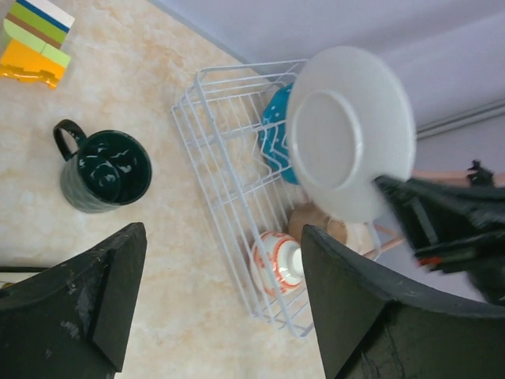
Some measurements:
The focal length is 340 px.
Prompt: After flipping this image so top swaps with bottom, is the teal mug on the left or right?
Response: left

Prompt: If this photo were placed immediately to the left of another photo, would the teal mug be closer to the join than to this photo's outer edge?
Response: no

